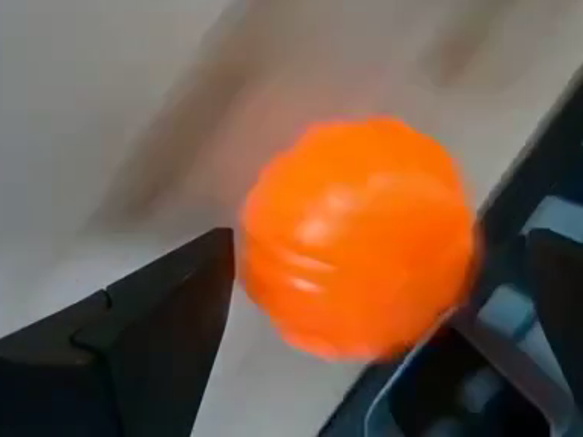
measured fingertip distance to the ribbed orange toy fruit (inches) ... 0.3
